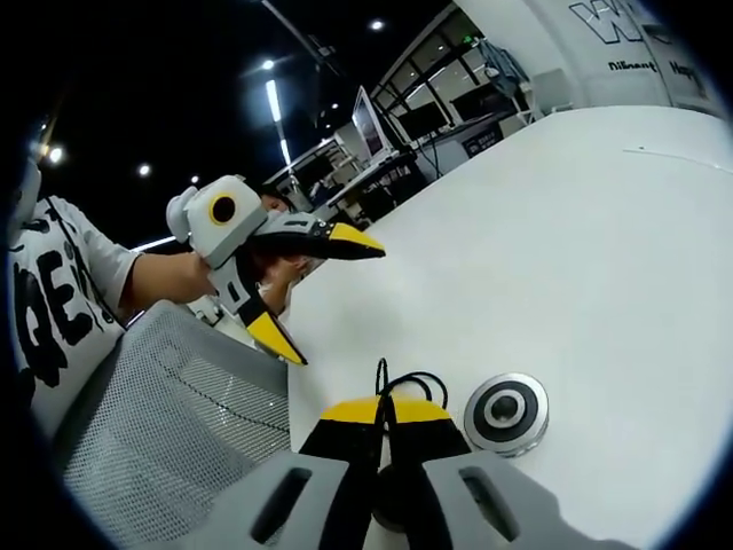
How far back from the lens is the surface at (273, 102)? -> 89.6 in.
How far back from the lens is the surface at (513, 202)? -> 10.6 in.
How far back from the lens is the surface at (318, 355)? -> 10.0 in.
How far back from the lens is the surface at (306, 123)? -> 147.9 in.
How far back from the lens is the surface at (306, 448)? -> 2.4 in.
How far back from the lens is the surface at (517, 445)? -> 2.9 in.
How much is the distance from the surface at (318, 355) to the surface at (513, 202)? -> 12.1 in.
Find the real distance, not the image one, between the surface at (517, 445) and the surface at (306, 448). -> 3.4 in.
